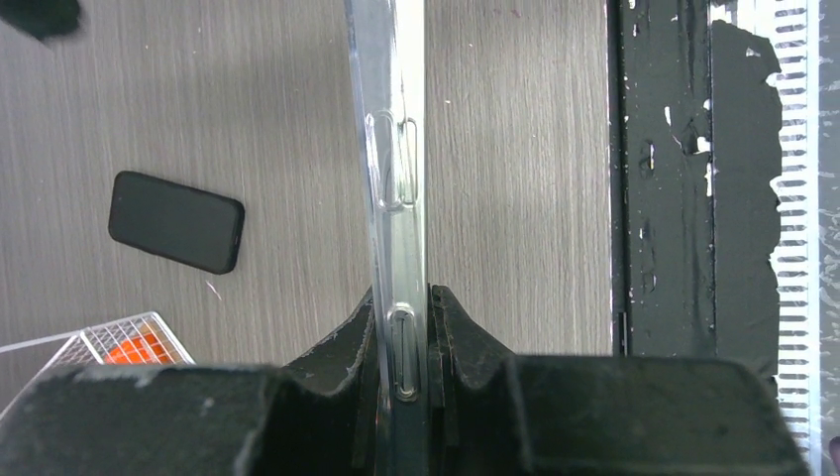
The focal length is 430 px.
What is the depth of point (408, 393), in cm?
9.0
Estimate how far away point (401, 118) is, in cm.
8.7
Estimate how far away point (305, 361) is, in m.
0.08
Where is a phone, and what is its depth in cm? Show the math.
Pixel: (173, 220)
Opposite edges: (165, 257), (185, 185)
Apparent size = sqrt((185 - 165)^2 + (257 - 185)^2) = 75 px
Real size ≈ 7.6 cm
Depth = focal length * real size / apparent size = 430 * 7.6 / 75 = 43.6 cm
